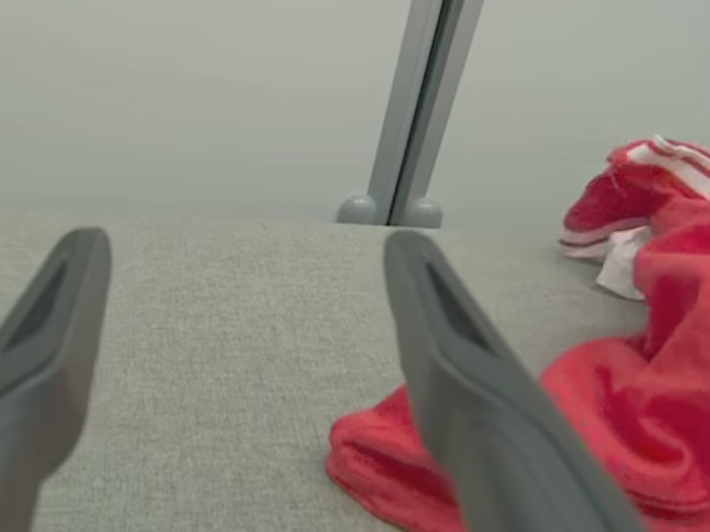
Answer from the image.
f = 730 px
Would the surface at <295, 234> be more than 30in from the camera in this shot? No.
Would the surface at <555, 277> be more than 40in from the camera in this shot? No.
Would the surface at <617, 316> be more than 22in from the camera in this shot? No.
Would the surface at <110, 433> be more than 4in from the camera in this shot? Yes.
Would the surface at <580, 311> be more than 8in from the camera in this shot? Yes.
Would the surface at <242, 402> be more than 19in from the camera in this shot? No.
